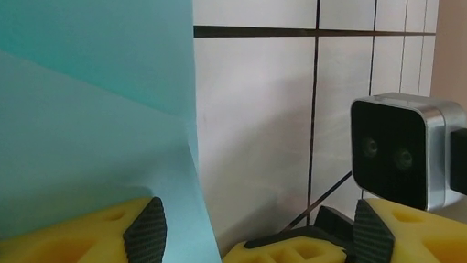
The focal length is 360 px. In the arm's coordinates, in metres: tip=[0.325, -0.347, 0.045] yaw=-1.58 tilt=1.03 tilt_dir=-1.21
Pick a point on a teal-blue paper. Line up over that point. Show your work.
Teal-blue paper: at (79, 113)
Going straight down, the gripper lands at: (186, 190)
Error right in the image: about -0.028 m
Error up in the image: about 0.029 m
Image right, in the arm's axes = (cos(yaw), sin(yaw)) = (cos(-1.58), sin(-1.58)) = (-0.009, -1.000)
Image up, in the arm's axes = (-sin(yaw), cos(yaw)) = (1.000, -0.009)
Move = error right * image right + error up * image up = -0.028 * (-0.009, -1.000) + 0.029 * (1.000, -0.009) = (0.029, 0.028) m
Goal = tip + move = (0.325, -0.347) + (0.029, 0.028) = (0.354, -0.319) m
Length of the move = sqrt(0.029^2 + 0.028^2) = 0.040 m
Already lined up (within 0.02 m)? 0.040 >= 0.02, so no
